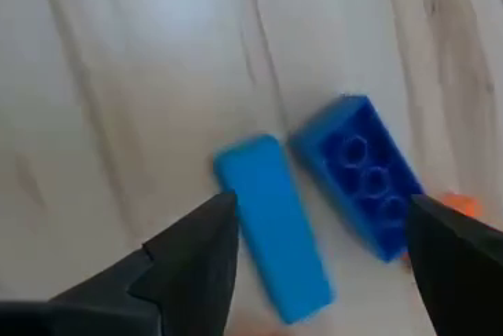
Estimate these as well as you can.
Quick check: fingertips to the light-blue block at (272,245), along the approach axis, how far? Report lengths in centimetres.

5.3

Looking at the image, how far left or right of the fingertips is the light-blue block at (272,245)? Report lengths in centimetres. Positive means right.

-1.5

